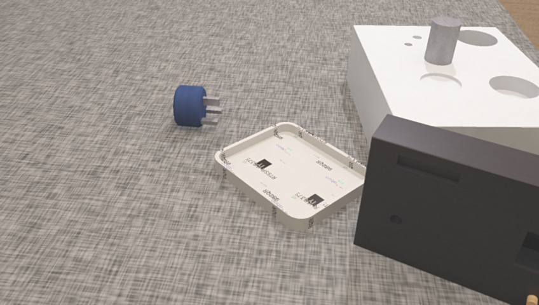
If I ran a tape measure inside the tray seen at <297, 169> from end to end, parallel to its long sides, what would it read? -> 11 centimetres
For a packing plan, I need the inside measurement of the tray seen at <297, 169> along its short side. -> 9 centimetres
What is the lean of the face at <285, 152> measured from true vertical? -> 90°
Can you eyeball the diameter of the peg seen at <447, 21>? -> 3 centimetres
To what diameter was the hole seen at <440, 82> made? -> 4 centimetres
